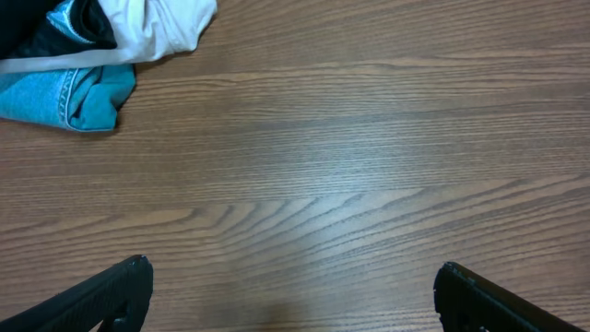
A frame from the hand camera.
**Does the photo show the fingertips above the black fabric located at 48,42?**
No.

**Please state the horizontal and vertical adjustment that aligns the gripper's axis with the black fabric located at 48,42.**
Move the gripper 0.248 m to the left and 0.053 m up.

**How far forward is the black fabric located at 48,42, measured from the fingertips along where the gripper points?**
About 0.251 m, forward only.

